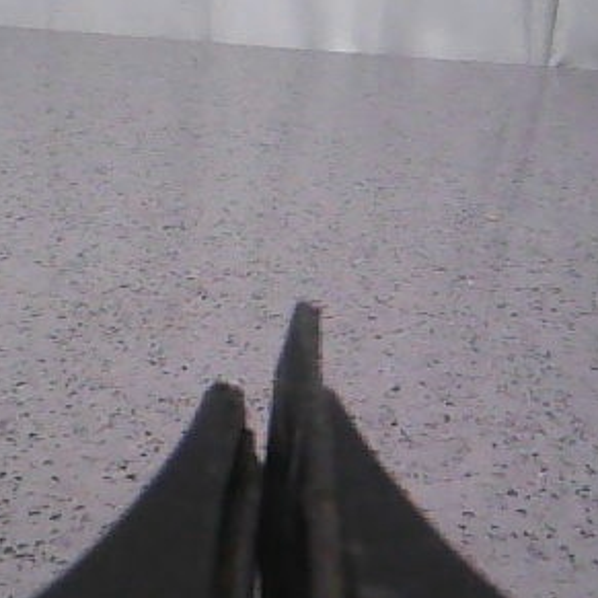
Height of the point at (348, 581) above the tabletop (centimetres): 11
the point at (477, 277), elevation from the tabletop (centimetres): 0
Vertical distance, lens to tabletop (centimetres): 16
